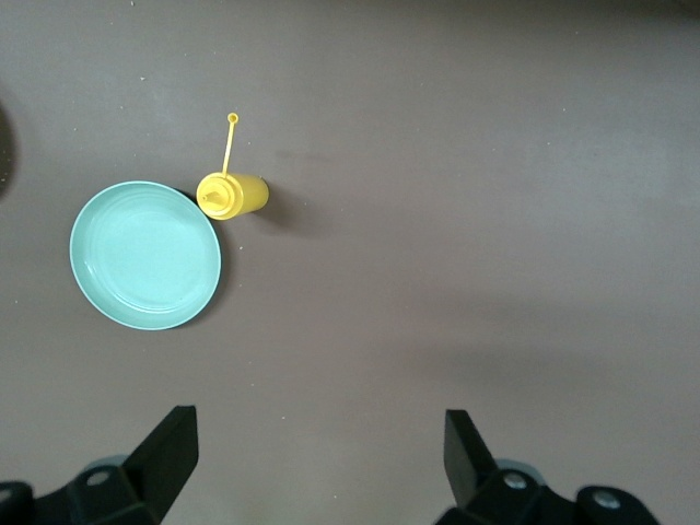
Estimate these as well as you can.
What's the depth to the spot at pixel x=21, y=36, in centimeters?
52.9cm
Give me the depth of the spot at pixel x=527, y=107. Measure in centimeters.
54.4cm
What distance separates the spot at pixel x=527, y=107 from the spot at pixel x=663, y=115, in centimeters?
17.8cm
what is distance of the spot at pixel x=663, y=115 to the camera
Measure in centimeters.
54.6cm
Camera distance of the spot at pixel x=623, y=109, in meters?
0.545m
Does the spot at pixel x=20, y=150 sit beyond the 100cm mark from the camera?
no
